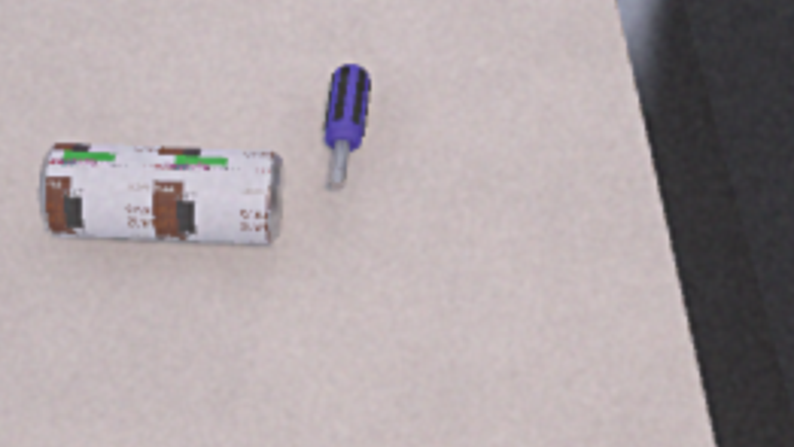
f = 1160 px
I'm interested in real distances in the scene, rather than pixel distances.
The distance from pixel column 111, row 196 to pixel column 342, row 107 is 15.3 centimetres.
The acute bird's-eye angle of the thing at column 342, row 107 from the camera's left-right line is 85°.
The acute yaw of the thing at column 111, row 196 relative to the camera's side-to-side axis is 1°.
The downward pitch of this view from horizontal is 58°.
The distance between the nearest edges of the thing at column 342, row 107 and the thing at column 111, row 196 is 2.6 centimetres.
